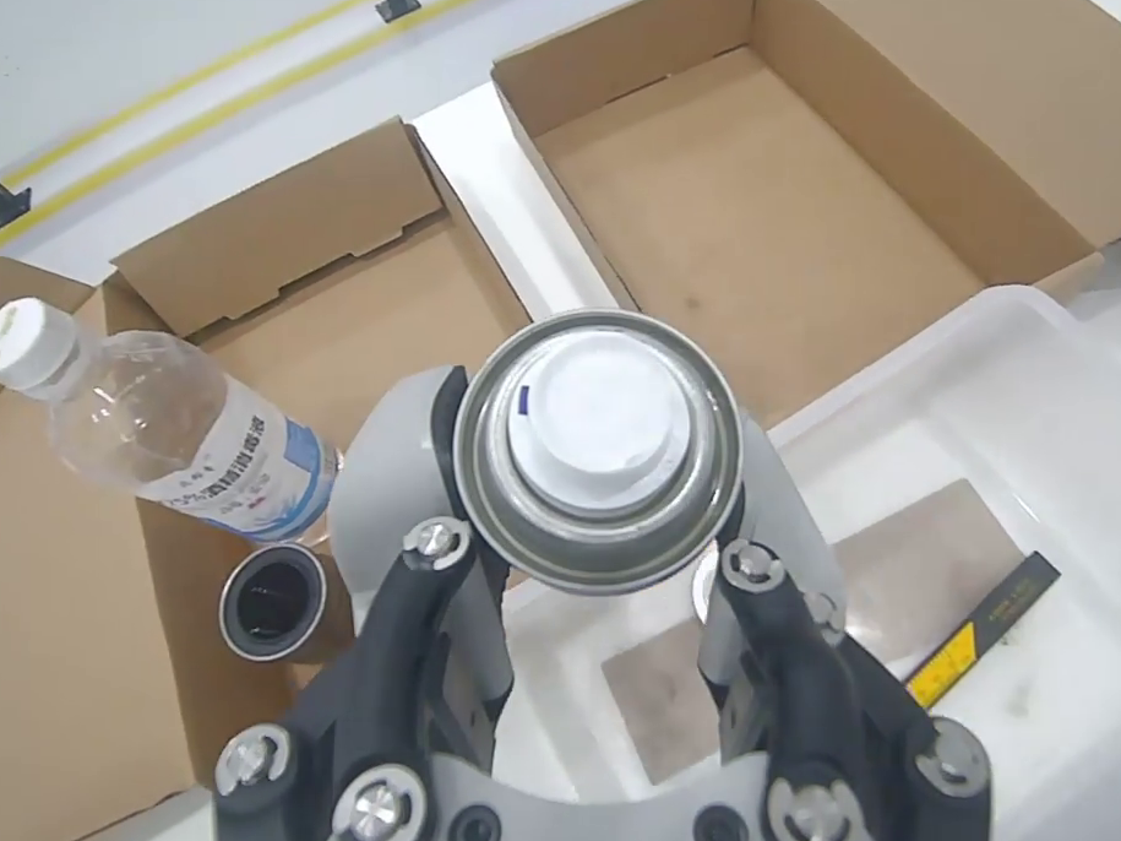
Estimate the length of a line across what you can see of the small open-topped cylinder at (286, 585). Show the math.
True size: about 5.0 cm
Endpoints: (286, 542), (286, 658)
Apparent size = 658 - 542 = 116 px
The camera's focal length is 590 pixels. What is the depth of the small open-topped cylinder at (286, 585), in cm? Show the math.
Distance from the camera = focal length * true size / apparent size = 590 * 5.0 / 116 = 25.4 cm
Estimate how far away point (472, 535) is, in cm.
9.9
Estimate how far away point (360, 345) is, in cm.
38.9
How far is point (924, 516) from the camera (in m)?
0.30
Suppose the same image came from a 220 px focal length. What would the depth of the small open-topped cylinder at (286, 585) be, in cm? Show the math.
Distance from the camera = focal length * true size / apparent size = 220 * 5.0 / 116 = 9.5 cm
